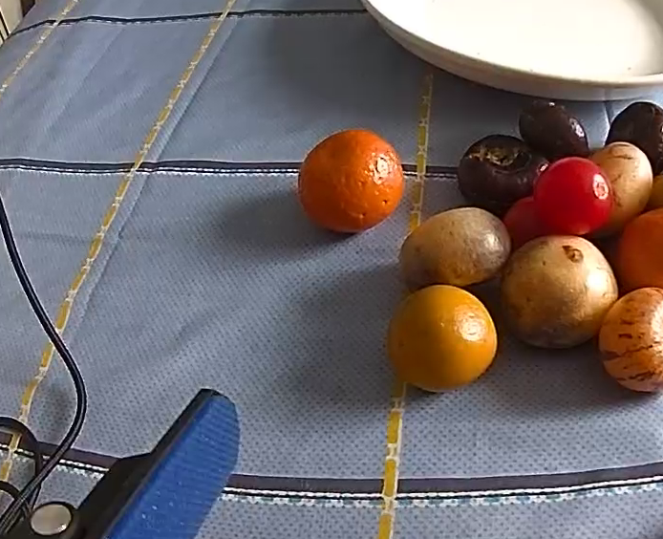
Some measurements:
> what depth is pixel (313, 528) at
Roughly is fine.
18 centimetres
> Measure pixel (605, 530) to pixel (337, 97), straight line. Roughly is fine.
27 centimetres
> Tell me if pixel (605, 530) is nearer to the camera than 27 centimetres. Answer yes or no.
yes
